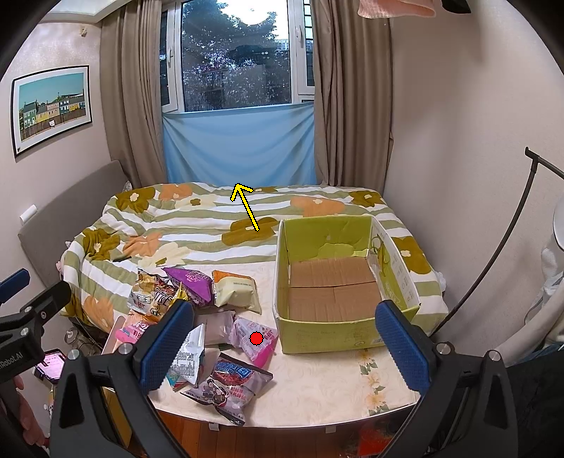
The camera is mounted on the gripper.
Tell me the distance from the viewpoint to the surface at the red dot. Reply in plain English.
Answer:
The camera is 36.0cm from the surface at the red dot.
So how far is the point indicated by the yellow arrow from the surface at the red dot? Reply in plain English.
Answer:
Roughly 144.6cm in a straight line.
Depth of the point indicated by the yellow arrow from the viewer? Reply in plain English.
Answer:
The point indicated by the yellow arrow sits about 164.3cm away.
